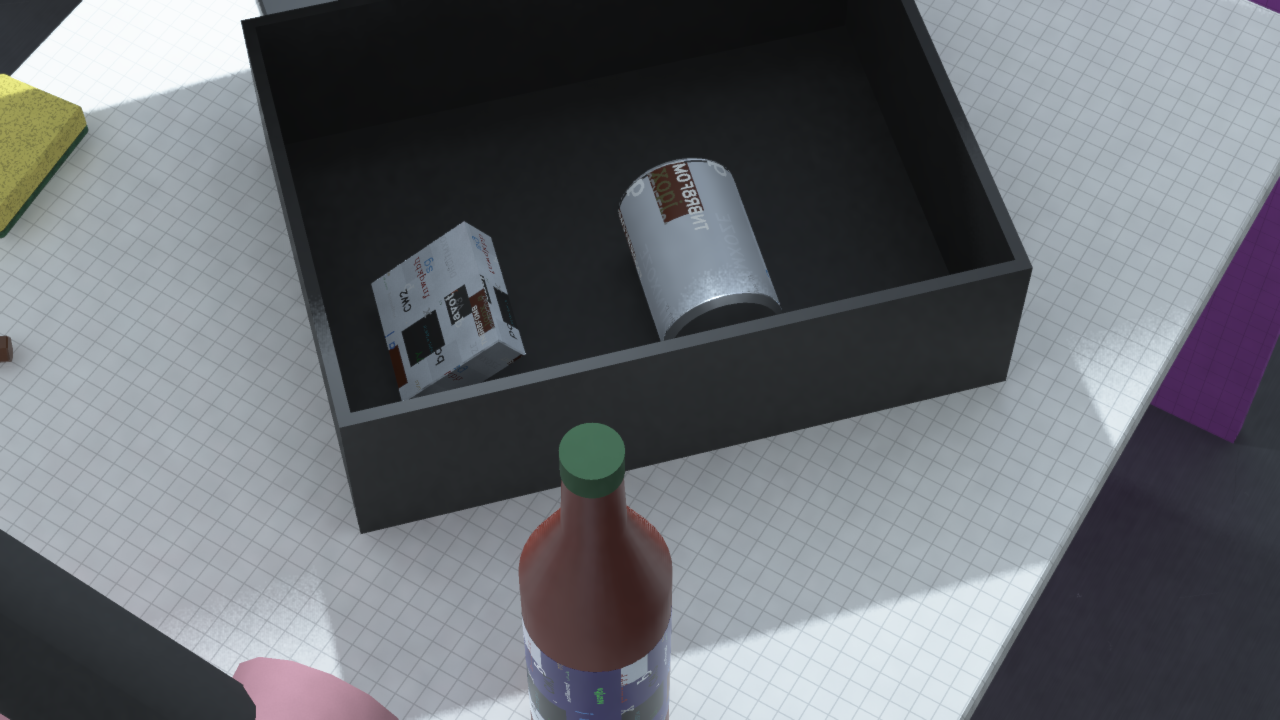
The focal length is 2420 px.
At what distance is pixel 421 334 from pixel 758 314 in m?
0.201

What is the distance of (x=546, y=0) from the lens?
4.973 feet

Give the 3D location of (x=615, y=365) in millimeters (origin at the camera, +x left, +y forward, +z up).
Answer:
(14, 1334, -3)

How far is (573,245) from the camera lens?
152.0 cm

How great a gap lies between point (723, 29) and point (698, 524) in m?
0.358

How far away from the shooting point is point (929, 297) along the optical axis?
1.365 meters

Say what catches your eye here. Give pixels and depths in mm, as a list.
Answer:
- can (695, 249): 1422 mm

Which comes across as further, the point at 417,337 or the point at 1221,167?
the point at 1221,167

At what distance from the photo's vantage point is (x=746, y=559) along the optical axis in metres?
1.402

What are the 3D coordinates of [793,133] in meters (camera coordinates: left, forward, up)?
(-0.100, 1.568, 0.147)

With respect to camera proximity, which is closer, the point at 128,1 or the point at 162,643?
the point at 162,643

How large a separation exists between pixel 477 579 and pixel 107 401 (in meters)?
0.258

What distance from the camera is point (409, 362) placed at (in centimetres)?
143.8

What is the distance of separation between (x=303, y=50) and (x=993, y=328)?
17.97 inches

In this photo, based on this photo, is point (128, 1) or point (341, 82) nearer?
point (341, 82)

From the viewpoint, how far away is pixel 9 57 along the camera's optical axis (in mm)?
2616

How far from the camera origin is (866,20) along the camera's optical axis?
1.563 metres

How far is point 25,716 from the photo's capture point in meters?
1.076
